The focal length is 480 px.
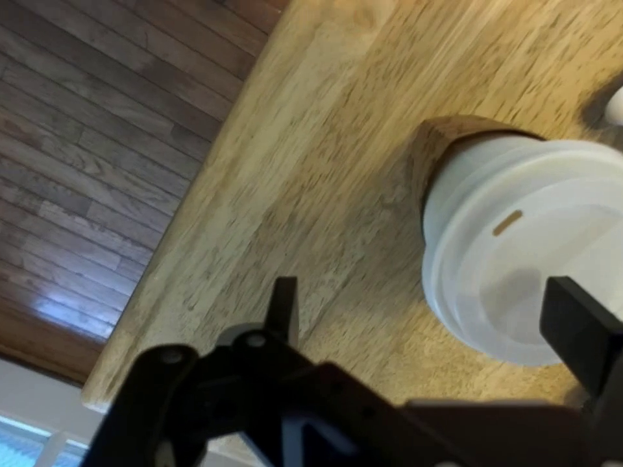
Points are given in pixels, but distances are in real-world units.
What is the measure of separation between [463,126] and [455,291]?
0.091 m

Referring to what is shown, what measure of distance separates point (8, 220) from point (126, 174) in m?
0.363

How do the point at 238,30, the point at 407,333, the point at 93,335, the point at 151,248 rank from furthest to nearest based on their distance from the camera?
the point at 93,335 → the point at 151,248 → the point at 238,30 → the point at 407,333

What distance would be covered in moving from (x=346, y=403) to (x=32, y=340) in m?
1.706

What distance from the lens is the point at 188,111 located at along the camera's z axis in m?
1.216

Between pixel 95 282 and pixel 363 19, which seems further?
pixel 95 282

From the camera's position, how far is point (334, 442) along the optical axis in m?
0.082

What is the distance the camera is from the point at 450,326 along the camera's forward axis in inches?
7.04

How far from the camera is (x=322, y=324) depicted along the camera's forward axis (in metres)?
0.315

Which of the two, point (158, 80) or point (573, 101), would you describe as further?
point (158, 80)

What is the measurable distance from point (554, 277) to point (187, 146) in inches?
47.30

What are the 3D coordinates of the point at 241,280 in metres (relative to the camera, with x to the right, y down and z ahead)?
(-0.044, 0.030, 0.303)

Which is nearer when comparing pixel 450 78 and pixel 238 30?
pixel 450 78

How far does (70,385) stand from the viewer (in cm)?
154.8

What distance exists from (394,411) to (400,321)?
235 millimetres

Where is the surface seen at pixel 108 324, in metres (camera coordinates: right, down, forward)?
(-0.621, 0.281, 1.493)

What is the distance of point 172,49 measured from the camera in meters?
1.151

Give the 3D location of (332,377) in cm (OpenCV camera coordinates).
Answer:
(0.4, 2.9, 9.4)

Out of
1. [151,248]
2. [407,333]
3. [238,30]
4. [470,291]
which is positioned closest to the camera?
[470,291]

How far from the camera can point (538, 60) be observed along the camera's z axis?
0.796 ft

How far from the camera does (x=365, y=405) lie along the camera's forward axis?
0.086 metres

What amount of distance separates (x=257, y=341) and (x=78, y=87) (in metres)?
1.268

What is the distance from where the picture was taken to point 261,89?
0.830 feet
